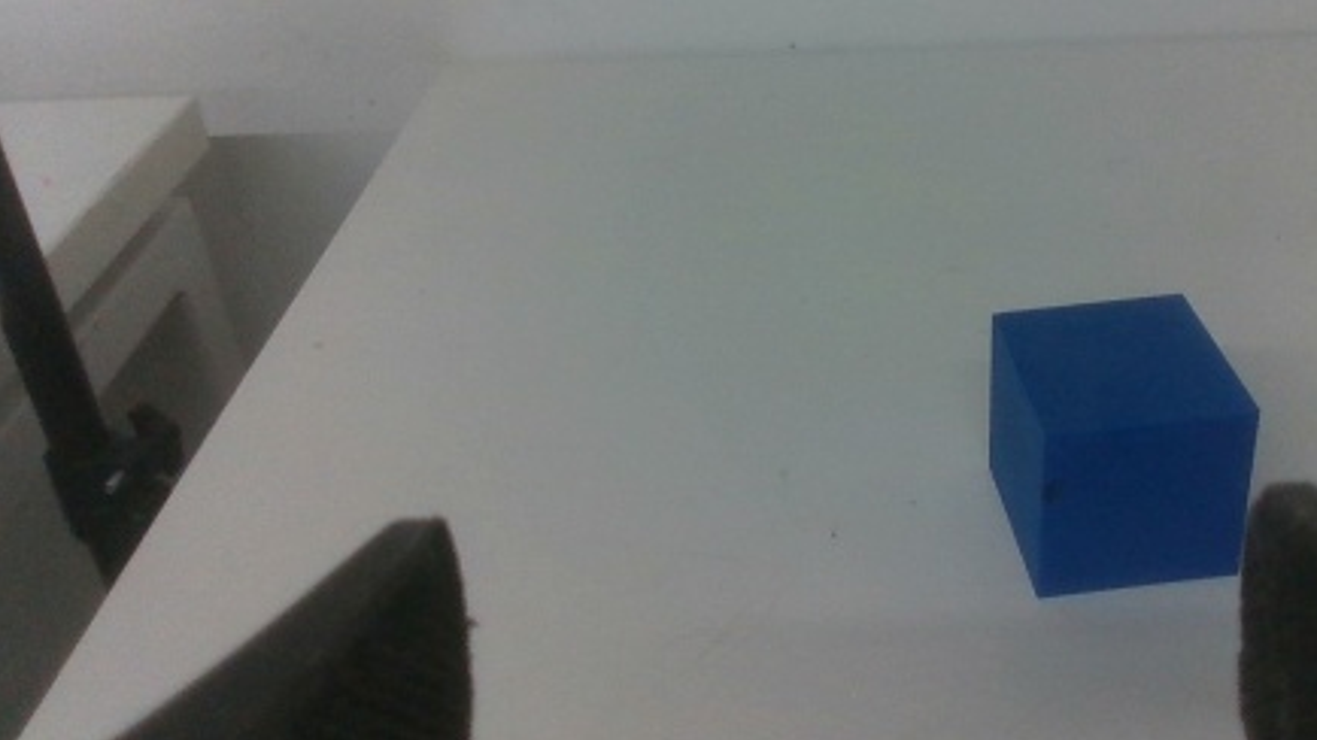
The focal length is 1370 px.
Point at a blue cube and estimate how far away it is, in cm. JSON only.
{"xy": [1118, 398], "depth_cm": 31.4}
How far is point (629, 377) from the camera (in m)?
0.424
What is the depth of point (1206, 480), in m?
0.316
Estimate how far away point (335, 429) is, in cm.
41.0
